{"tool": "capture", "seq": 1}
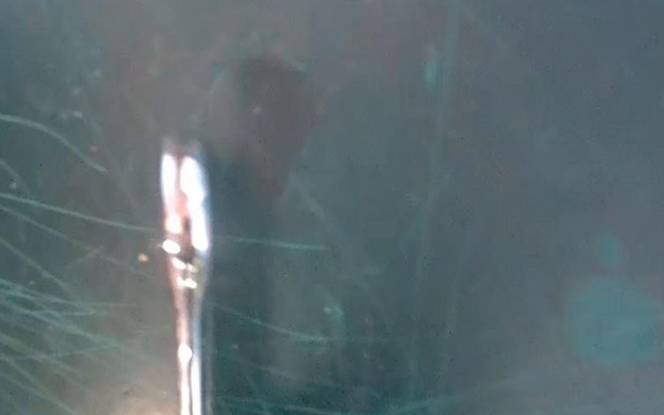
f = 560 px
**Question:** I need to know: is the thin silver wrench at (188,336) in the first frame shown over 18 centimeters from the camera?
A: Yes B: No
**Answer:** B: No

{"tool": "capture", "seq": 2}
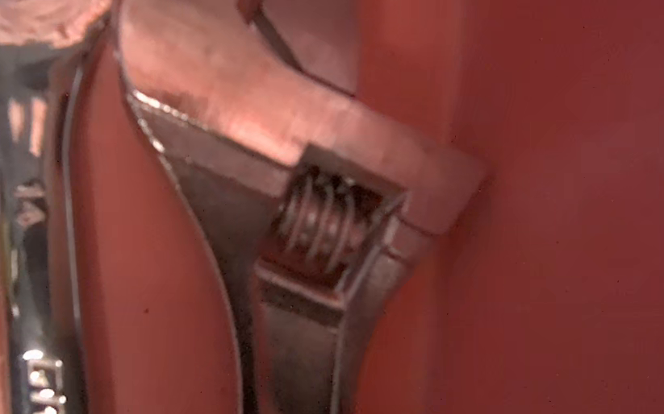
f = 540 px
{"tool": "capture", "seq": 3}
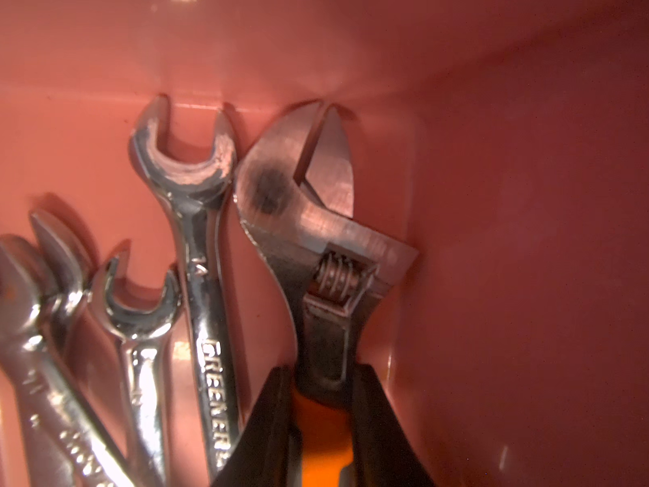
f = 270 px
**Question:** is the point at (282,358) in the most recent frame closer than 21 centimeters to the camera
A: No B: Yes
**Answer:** B: Yes

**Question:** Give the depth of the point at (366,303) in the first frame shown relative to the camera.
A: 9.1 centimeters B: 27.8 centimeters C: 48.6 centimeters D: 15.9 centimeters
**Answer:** A: 9.1 centimeters

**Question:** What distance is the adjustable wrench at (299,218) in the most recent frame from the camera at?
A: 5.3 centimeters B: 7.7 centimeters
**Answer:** B: 7.7 centimeters

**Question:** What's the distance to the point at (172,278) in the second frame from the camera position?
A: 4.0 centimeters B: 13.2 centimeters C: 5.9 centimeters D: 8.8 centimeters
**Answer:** D: 8.8 centimeters

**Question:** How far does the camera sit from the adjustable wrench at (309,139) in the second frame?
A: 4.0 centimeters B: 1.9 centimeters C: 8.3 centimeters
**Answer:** C: 8.3 centimeters

